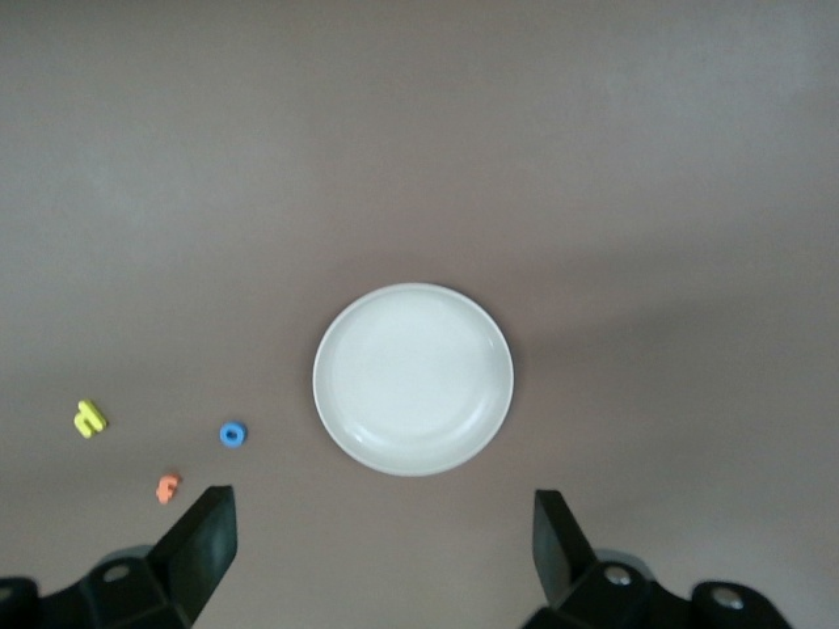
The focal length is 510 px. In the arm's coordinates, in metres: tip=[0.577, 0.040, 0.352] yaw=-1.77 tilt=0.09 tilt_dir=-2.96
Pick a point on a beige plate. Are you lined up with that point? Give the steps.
Beige plate: at (413, 378)
Where the gripper would land: (396, 308)
Offset right in the image ≈ 0.016 m
Offset up in the image ≈ -0.074 m
Image right, in the arm's axes = (cos(yaw), sin(yaw)) = (cos(-1.77), sin(-1.77)) = (-0.198, -0.980)
Image up, in the arm's axes = (-sin(yaw), cos(yaw)) = (0.980, -0.198)
Move = offset right × image right + offset up × image up = 0.016 × (-0.198, -0.980) + (-0.074) × (0.980, -0.198) = (-0.076, -0.001) m
Goal = tip + move = (0.577, 0.040) + (-0.076, -0.001) = (0.501, 0.039) m
Distance to move = √((-0.076)² + (-0.001)²) = 0.076 m
Lined up (within 0.02 m)? 0.076 ≥ 0.02, so no
